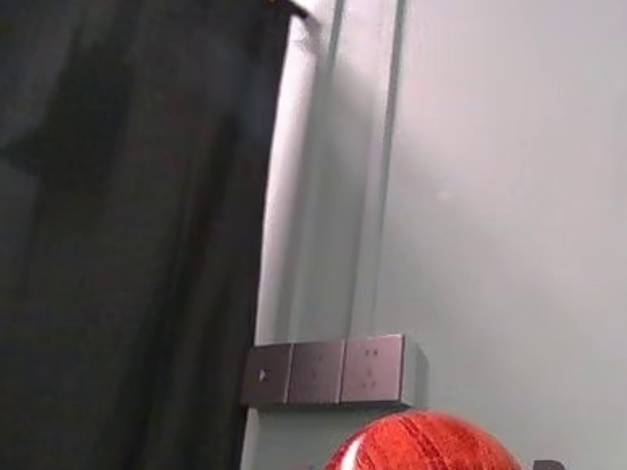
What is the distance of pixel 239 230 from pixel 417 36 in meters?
0.426

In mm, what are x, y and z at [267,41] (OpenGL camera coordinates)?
(-79, 344, -1153)

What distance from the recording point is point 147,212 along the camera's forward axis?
939 millimetres

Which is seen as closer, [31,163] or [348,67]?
[31,163]

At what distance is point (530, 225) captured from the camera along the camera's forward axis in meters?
0.794

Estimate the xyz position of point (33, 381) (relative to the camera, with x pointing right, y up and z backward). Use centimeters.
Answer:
(-33.6, -17.8, -79.7)

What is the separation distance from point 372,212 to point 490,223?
0.195 metres

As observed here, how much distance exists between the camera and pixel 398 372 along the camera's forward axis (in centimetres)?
78.3

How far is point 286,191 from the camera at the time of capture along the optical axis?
1076 mm

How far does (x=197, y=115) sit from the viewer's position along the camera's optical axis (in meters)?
1.031

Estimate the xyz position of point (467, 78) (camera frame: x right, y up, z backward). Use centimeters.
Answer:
(23.2, 23.5, -94.2)

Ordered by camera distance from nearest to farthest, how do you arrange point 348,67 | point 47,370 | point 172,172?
1. point 47,370
2. point 172,172
3. point 348,67

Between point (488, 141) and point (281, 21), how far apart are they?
1.642 ft

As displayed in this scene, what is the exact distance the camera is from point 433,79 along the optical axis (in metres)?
0.981

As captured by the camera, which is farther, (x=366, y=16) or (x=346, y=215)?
(x=366, y=16)

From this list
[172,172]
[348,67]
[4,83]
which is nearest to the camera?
[4,83]

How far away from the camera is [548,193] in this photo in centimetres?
79.5

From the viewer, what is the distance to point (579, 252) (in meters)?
0.741

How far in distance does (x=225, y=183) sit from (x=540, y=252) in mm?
503

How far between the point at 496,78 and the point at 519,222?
0.236 meters

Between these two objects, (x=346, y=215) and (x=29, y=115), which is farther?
(x=346, y=215)

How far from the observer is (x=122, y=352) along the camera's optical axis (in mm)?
866

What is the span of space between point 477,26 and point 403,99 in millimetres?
158
